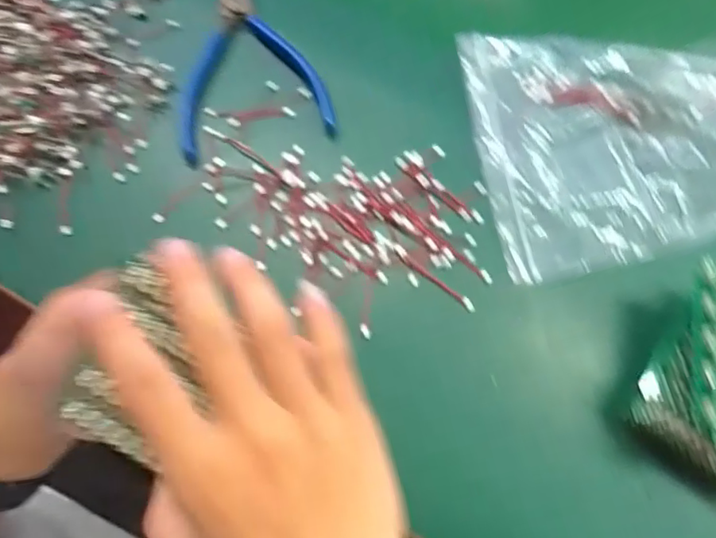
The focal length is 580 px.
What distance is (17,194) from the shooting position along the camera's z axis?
37.9 centimetres

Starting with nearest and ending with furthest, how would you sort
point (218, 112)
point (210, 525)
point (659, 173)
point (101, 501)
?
point (210, 525)
point (659, 173)
point (218, 112)
point (101, 501)

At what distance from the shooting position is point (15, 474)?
327 mm

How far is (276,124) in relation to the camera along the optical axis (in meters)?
0.402

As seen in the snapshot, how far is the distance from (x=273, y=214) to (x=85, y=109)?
0.147 meters

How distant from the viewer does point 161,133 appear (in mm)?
394

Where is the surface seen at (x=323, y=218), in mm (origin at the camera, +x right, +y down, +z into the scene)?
(-22, -33, 372)

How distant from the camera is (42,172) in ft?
1.250

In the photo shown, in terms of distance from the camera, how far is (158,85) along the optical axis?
1.323ft

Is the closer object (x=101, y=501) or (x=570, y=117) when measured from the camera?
(x=570, y=117)

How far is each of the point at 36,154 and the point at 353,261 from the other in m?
0.222

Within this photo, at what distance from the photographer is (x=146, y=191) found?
0.384m

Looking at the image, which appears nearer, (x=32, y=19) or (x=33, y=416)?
(x=33, y=416)

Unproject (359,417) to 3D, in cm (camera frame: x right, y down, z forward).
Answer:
(0.0, 5.7, 22.5)

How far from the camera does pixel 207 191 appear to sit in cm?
37.7

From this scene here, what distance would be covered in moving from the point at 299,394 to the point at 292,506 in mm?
39

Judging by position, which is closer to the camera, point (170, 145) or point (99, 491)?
point (170, 145)

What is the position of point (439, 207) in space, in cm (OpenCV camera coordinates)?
(5.2, -4.0, 37.3)

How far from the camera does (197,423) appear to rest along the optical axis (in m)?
0.203

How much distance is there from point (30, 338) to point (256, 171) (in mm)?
169

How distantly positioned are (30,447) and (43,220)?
0.145 meters

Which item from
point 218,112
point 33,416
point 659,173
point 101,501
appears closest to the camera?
point 33,416

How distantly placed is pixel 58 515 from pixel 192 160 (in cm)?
28.1
